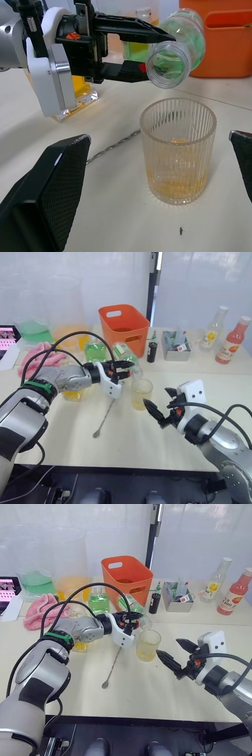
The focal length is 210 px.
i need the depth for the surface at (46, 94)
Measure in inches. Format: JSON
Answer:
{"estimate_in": 5.9}
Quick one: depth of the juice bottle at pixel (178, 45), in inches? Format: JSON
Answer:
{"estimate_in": 6.9}
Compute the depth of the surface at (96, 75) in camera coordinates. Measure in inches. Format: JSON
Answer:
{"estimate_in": 8.4}
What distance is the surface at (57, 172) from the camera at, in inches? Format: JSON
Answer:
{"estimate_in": 2.6}
